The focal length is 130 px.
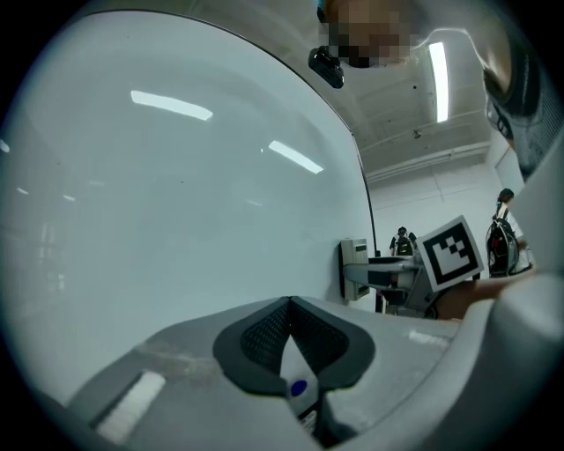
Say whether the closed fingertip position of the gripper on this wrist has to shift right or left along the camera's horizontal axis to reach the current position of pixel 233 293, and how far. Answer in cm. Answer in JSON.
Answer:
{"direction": "left", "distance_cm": 5.6}

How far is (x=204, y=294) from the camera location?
0.095m

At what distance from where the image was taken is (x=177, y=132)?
0.308 feet

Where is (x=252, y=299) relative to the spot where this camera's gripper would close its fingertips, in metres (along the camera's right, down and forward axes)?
(-0.040, 0.019, 0.012)

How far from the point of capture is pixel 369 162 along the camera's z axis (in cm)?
266.9

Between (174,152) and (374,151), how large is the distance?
3561 mm

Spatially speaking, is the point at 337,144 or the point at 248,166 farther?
the point at 337,144

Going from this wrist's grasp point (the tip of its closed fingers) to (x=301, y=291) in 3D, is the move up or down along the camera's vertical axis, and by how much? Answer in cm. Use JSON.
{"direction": "down", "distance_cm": 3.2}

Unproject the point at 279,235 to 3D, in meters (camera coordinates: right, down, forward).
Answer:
(-0.006, 0.010, 0.159)

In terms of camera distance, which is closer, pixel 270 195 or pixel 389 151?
pixel 270 195

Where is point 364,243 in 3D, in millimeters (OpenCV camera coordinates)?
(151, 30, 230)

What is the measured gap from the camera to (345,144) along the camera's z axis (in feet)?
1.340

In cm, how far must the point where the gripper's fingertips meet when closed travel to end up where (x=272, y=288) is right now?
3.9

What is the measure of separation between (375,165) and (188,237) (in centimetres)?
373.1

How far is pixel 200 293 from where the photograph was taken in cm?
9.3

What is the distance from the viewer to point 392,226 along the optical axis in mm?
2688

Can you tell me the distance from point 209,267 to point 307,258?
128mm

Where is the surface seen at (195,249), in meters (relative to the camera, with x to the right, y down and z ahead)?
(-0.075, 0.018, 0.098)

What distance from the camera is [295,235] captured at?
176mm

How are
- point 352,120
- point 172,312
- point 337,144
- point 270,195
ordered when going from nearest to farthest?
point 172,312 < point 270,195 < point 337,144 < point 352,120

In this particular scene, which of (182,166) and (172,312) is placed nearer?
(172,312)

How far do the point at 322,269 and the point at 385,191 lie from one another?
365.3 cm

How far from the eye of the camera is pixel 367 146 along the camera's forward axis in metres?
2.400

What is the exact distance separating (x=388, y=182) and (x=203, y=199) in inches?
152.25

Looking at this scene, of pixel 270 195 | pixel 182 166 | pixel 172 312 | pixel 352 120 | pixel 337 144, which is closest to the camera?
pixel 172 312

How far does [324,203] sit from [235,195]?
16.4 centimetres

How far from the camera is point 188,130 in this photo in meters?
0.101
